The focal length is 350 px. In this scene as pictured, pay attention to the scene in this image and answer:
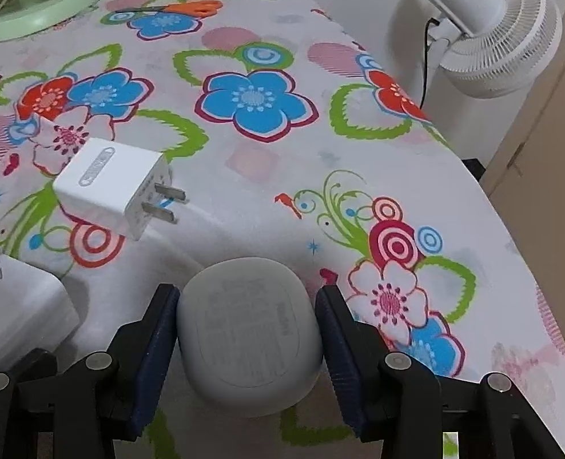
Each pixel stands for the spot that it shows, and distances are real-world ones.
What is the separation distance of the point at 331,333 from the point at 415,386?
3.3 cm

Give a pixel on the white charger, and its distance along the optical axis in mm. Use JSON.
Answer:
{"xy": [114, 194], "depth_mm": 141}

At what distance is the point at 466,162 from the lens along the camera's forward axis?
115.4 centimetres

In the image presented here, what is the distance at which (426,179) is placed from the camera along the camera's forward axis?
0.20 meters

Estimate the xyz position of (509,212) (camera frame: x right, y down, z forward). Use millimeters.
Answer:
(836, -47, 1097)

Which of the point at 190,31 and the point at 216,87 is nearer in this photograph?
the point at 216,87

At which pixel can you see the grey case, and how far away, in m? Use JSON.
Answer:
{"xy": [251, 336], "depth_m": 0.101}

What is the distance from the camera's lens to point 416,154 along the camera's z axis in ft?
0.70

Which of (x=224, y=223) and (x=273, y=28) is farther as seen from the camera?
(x=273, y=28)

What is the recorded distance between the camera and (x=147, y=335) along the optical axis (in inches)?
3.42

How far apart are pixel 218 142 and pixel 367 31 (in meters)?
0.60

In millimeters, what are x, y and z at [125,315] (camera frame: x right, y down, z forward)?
(-66, 38, 137)

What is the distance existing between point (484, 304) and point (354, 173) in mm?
103

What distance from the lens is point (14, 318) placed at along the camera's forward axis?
93 millimetres

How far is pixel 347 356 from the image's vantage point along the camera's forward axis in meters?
0.08

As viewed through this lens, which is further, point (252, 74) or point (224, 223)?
point (252, 74)

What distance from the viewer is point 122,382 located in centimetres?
7.0

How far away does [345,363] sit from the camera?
0.278ft
